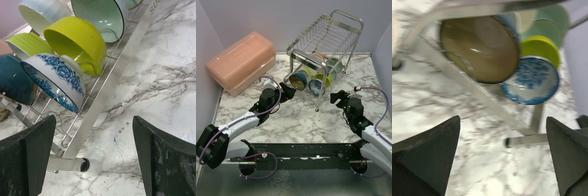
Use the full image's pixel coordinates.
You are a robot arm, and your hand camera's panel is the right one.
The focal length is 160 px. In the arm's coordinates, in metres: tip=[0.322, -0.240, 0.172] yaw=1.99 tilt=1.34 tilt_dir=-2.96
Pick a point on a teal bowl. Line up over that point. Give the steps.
Teal bowl: pixel (480, 47)
Where the gripper would land: (433, 137)
Offset right in the picture ≈ 0.014 m
Offset up in the picture ≈ 0.132 m
Picture right, in the arm's axes = (cos(yaw), sin(yaw)) = (cos(1.99), sin(1.99)) = (-0.407, 0.913)
Picture up, in the arm's axes = (-sin(yaw), cos(yaw)) = (-0.913, -0.407)
Move = offset right × picture right + offset up × picture up = 0.014 × (-0.407, 0.913) + 0.132 × (-0.913, -0.407) = (-0.126, -0.041) m
Target = tip + move = (0.322, -0.240) + (-0.126, -0.041) = (0.196, -0.281) m
Distance to move = √((-0.126)² + (-0.041)²) = 0.133 m
Already lined up (within 0.02 m)? 0.133 ≥ 0.02, so no
